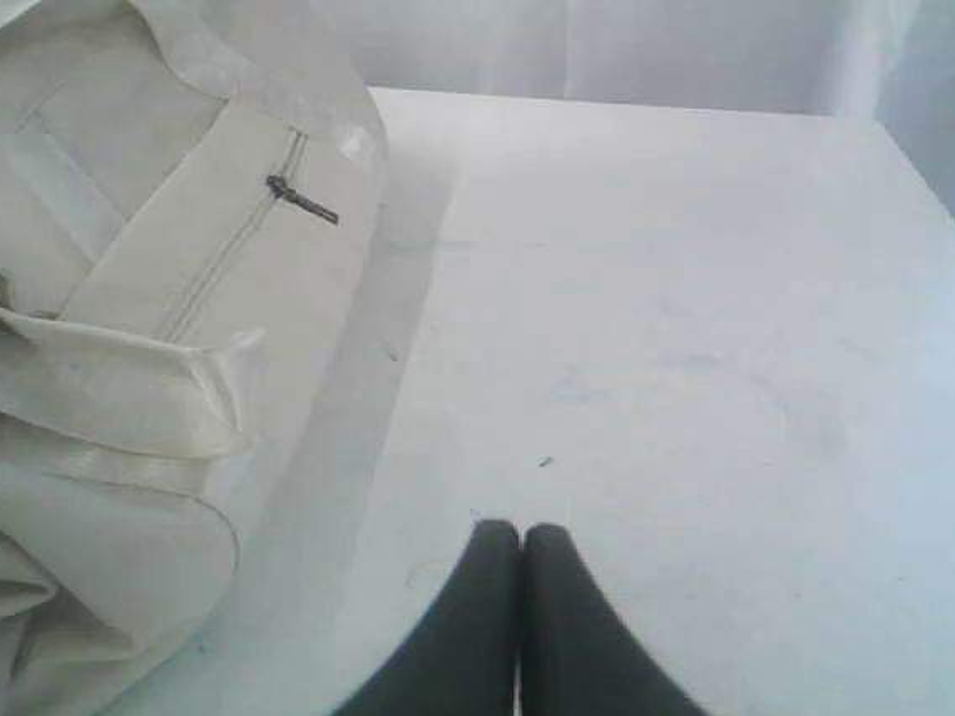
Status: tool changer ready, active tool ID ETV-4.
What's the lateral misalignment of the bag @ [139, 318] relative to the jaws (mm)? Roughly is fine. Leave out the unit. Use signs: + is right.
-130
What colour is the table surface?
White
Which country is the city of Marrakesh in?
Morocco
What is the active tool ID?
ETV-4
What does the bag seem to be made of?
Fabric or soft faux leather
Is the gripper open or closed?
The gripper is closed.
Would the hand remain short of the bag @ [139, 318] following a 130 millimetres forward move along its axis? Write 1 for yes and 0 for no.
1
